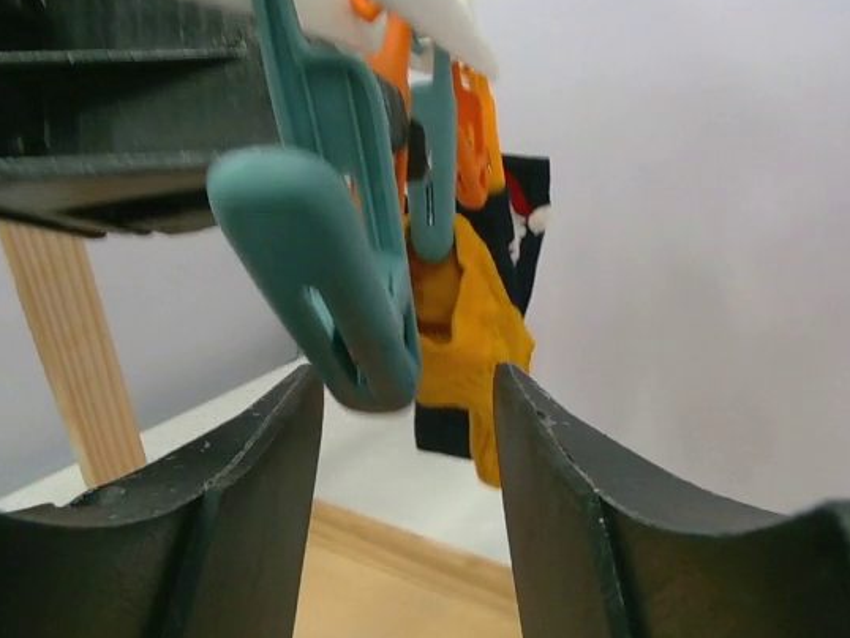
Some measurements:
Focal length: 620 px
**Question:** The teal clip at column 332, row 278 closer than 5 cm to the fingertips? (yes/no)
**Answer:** no

